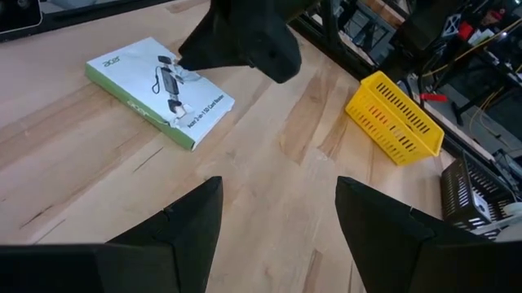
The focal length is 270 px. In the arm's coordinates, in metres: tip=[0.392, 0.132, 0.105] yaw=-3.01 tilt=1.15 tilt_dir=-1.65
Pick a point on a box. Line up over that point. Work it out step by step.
Box: pixel (176, 98)
Going straight down, the gripper lands at: (202, 271)
Offset right in the picture ≈ -0.054 m
Offset up in the picture ≈ 0.138 m
Picture right, in the arm's axes = (cos(yaw), sin(yaw)) = (cos(-3.01), sin(-3.01)) = (-0.991, -0.131)
Picture up, in the arm's axes = (-sin(yaw), cos(yaw)) = (0.131, -0.991)
Move = offset right × picture right + offset up × picture up = -0.054 × (-0.991, -0.131) + 0.138 × (0.131, -0.991) = (0.072, -0.130) m
Goal = tip + move = (0.392, 0.132) + (0.072, -0.130) = (0.464, 0.002) m
Distance to move = √(0.072² + (-0.130)²) = 0.149 m
Lined up before the move (within 0.02 m)? 0.149 ≥ 0.02, so no
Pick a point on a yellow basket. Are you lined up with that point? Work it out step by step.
Yellow basket: pixel (388, 115)
Going straight down, the gripper lands at: (202, 271)
Offset right in the picture ≈ 0.230 m
Offset up in the picture ≈ 0.237 m
Picture right, in the arm's axes = (cos(yaw), sin(yaw)) = (cos(-3.01), sin(-3.01)) = (-0.991, -0.131)
Picture up, in the arm's axes = (-sin(yaw), cos(yaw)) = (0.131, -0.991)
Move = offset right × picture right + offset up × picture up = 0.230 × (-0.991, -0.131) + 0.237 × (0.131, -0.991) = (-0.197, -0.265) m
Goal = tip + move = (0.392, 0.132) + (-0.197, -0.265) = (0.195, -0.133) m
Distance to move = √((-0.197)² + (-0.265)²) = 0.330 m
Lined up (within 0.02 m)? 0.330 ≥ 0.02, so no
